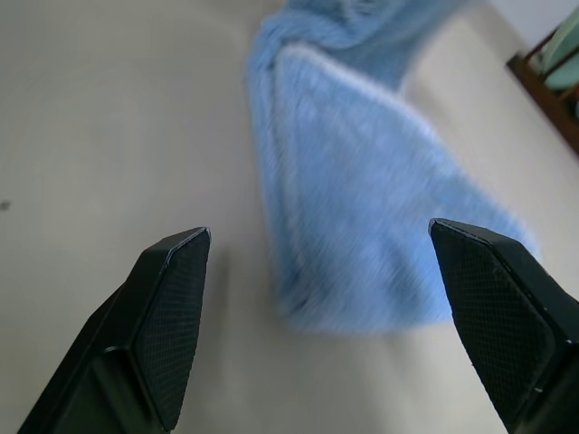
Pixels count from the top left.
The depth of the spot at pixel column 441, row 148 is 22.4 centimeters.
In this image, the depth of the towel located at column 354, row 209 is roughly 16.2 centimeters.
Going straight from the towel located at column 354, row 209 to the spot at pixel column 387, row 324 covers 5.1 centimeters.
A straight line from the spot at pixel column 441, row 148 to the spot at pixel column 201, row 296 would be 18.8 centimeters long.
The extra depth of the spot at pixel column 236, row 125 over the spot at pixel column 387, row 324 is 2.8 centimeters.
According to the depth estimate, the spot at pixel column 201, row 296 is 9.4 centimeters from the camera.
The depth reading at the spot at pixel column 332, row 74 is 20.9 centimeters.
